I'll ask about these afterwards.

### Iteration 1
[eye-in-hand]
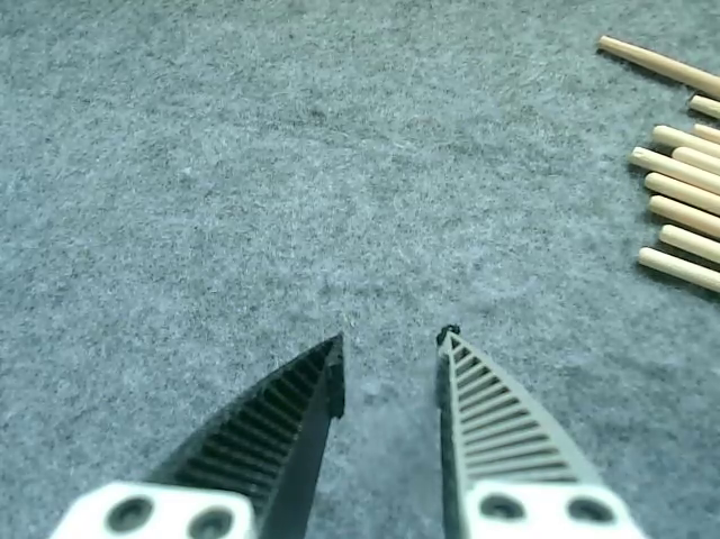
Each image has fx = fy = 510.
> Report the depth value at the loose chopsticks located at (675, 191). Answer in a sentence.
The loose chopsticks located at (675, 191) sit about 164 mm away.

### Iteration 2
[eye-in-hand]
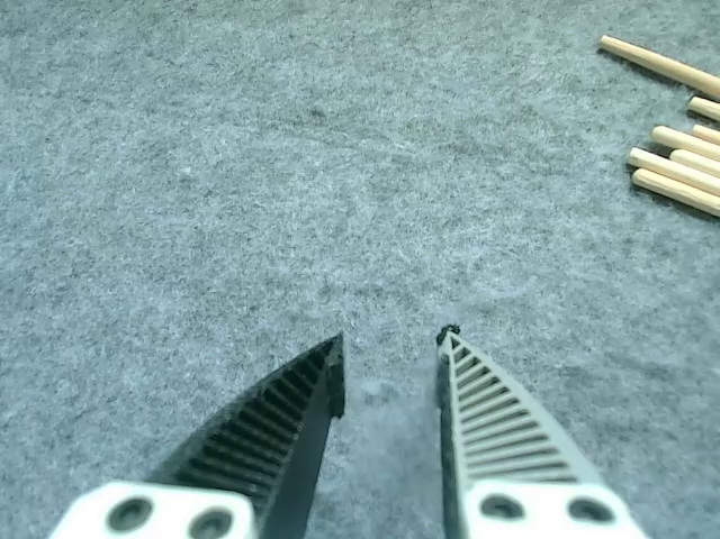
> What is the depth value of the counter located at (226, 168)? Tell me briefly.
Estimated at 212 mm.
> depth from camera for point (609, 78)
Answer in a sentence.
Point (609, 78) sits about 191 mm away.
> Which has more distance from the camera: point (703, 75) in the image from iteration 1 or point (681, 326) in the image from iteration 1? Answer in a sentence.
The more distant is point (703, 75) in the image from iteration 1.
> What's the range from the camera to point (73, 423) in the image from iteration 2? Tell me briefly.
About 180 mm.
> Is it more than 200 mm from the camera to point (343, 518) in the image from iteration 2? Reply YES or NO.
NO
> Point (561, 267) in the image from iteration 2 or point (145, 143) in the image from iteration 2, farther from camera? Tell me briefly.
Looks like point (145, 143) in the image from iteration 2.
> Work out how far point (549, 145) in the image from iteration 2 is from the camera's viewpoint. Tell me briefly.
Close to 185 mm.
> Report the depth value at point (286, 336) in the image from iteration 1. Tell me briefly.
Depth: 177 mm.
